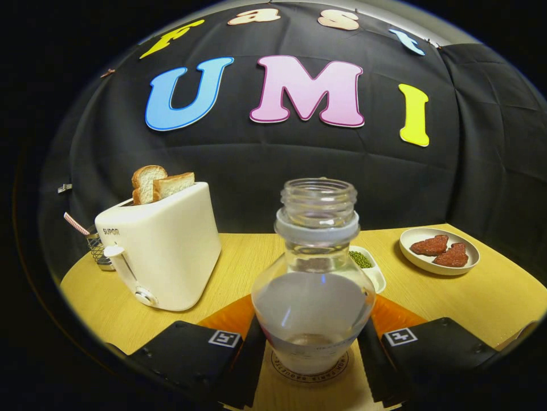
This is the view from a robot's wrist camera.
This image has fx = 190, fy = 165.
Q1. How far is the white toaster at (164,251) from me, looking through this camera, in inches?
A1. 6.8 inches.

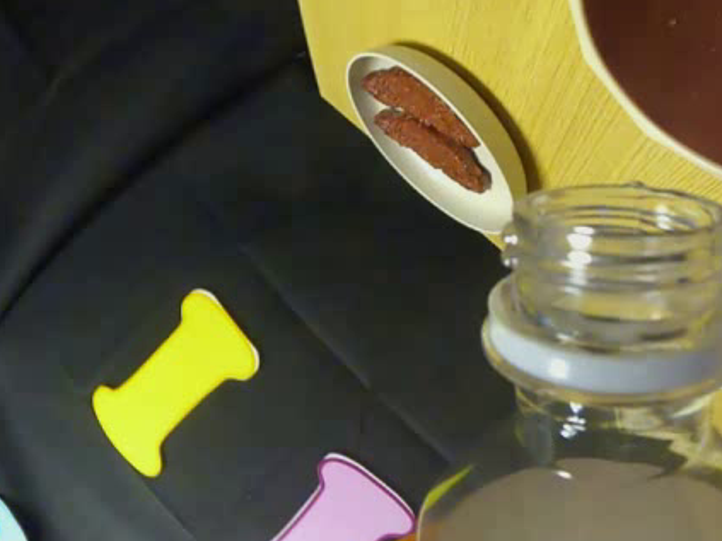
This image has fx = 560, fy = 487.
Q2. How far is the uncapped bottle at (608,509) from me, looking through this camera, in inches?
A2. 2.9 inches.

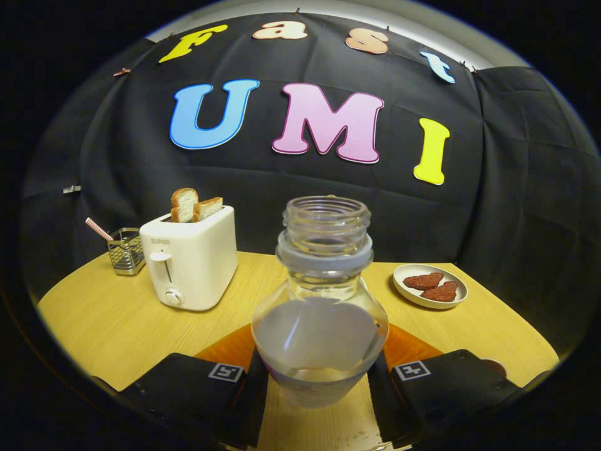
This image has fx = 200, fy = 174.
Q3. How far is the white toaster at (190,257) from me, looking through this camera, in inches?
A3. 9.9 inches.

